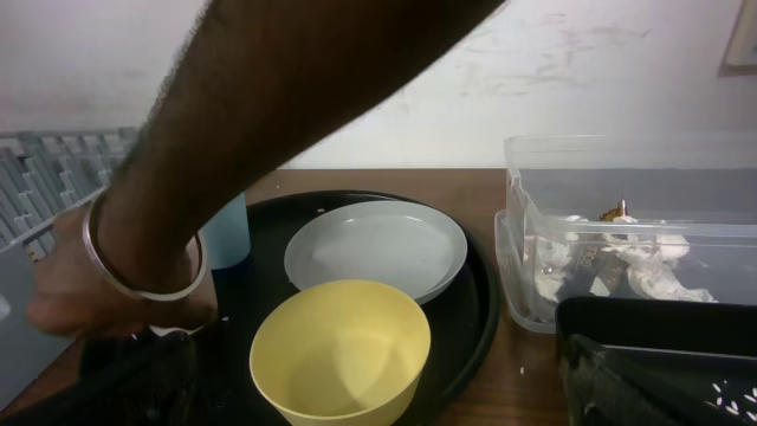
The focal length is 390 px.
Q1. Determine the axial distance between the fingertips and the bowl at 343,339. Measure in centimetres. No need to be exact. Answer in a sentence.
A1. To be level with the bowl at 343,339, the gripper must still advance 16 cm.

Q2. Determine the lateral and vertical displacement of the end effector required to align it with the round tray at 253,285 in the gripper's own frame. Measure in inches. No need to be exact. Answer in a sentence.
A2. Aligning the claw with the round tray at 253,285 in the gripper's own frame takes 5 in left and 6 in down.

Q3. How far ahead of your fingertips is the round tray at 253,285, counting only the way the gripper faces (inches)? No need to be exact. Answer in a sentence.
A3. Moving straight along its axis, the tool tip reaches the level of the round tray at 253,285 after 10 in.

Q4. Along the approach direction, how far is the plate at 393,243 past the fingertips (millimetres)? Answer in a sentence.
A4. For the fingertips to be even with the plate at 393,243, the arm must advance 311 mm.

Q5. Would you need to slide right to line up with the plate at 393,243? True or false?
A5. true

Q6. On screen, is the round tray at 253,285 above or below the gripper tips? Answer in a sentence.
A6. The round tray at 253,285 appears above the gripper tips in the image.

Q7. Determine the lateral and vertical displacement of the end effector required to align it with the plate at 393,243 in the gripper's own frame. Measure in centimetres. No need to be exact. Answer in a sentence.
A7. The sideways and vertical offset from the gripper's axis to the plate at 393,243 is 2 cm right and 14 cm down.

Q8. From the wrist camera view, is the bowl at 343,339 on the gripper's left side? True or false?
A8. true

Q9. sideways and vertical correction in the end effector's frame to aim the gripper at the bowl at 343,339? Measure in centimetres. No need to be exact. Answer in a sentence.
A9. In the gripper's own frame, pointing the fingers straight at the bowl at 343,339 calls for a shift of 3 cm left and 15 cm down.

